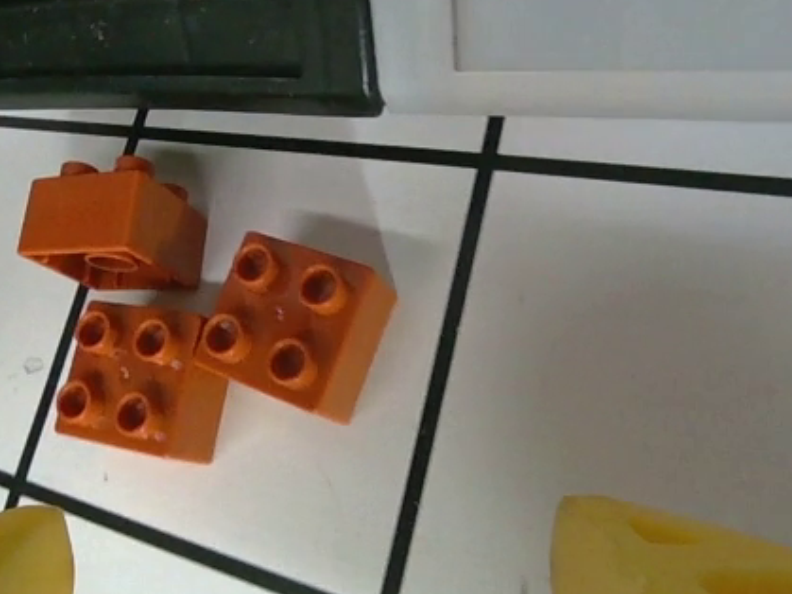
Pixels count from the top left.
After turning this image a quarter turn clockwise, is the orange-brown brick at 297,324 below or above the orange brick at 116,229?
below
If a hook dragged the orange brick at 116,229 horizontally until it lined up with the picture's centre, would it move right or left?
right
